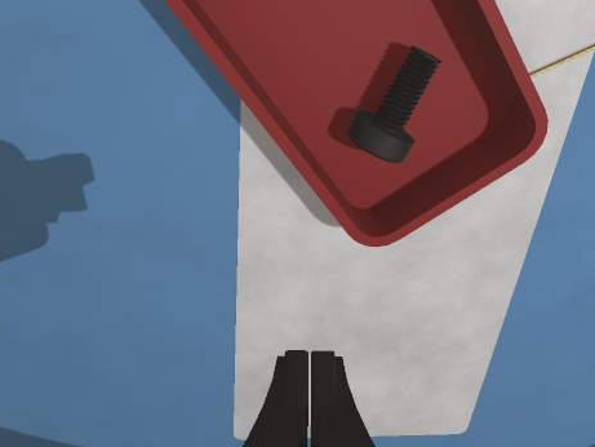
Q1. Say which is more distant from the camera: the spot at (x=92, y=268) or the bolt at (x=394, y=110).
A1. the spot at (x=92, y=268)

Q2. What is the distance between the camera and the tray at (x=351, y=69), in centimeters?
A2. 31.4 centimeters

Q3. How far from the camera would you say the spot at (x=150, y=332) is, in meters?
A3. 0.402 meters

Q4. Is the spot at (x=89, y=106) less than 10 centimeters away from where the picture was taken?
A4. nope

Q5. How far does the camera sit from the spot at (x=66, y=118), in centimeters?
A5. 31.7 centimeters

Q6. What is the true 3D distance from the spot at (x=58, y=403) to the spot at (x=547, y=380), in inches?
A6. 16.2 inches

